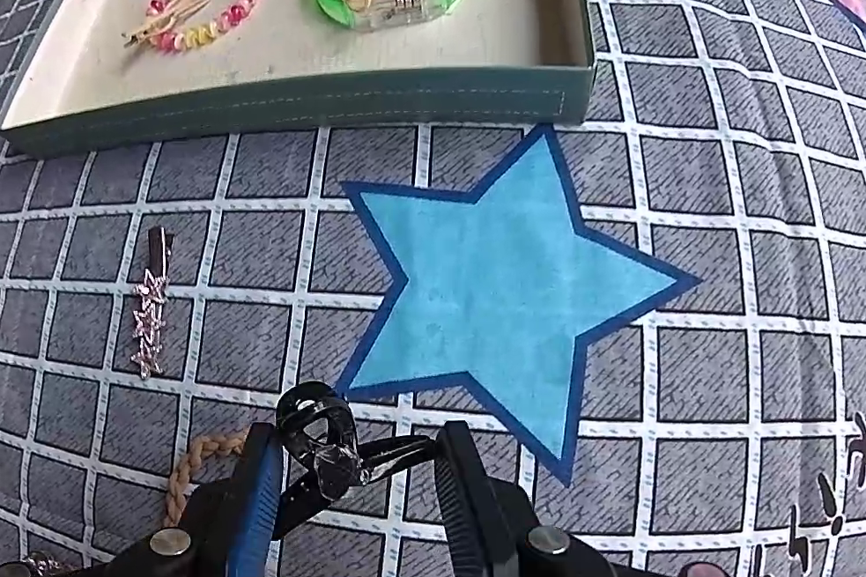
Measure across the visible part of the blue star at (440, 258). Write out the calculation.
Real span ~ 10.5 cm
Endpoints: (350, 200), (586, 351)
Apparent span = sqrt((586 - 350)**2 + (351 - 200)**2) = 280 px
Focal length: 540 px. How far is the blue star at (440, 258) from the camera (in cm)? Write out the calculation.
Distance = focal length * real span / apparent span = 540 * 10.5 / 280 = 20.2 cm
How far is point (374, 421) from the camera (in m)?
0.19
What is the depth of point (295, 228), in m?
0.21
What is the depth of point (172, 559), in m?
0.07
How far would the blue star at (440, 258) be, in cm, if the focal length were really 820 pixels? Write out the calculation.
Distance = focal length * real span / apparent span = 820 * 10.5 / 280 = 30.8 cm
